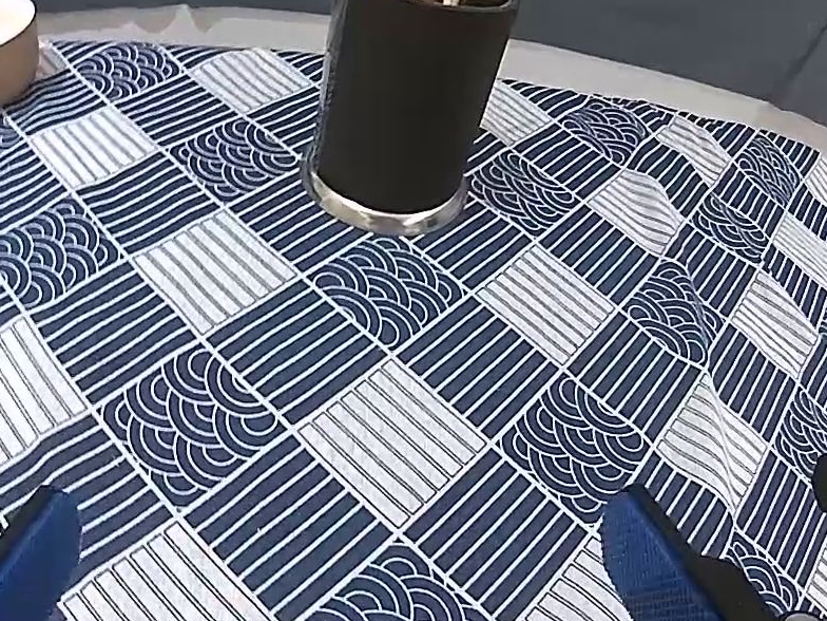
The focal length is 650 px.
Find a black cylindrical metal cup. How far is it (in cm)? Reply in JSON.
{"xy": [412, 68], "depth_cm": 33.7}
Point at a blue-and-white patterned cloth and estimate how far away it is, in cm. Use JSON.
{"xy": [342, 458], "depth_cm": 32.9}
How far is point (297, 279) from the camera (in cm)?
39.7
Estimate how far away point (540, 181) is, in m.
0.49
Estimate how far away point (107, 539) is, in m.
0.28
